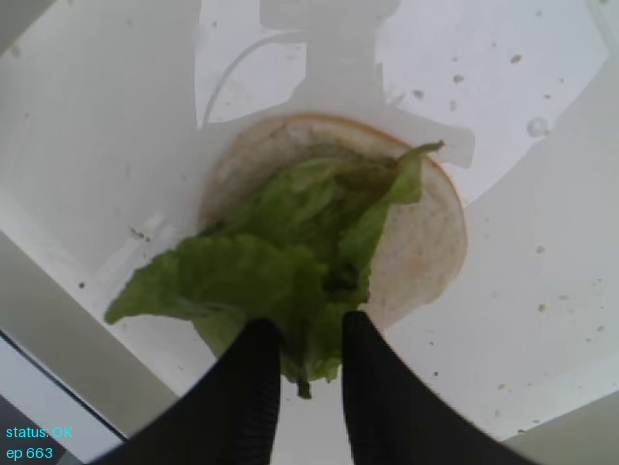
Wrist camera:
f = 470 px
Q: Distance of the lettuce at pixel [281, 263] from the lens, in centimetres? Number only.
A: 11.1
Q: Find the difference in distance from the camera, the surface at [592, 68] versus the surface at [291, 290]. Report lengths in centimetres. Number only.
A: 3.0
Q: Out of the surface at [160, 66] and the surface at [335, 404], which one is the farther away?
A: surface at [160, 66]
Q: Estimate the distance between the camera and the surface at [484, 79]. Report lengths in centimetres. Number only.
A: 14.5
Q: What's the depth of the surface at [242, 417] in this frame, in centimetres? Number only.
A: 7.5
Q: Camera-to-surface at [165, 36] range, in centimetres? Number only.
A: 14.4
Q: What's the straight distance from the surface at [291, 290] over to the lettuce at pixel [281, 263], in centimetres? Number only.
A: 0.7
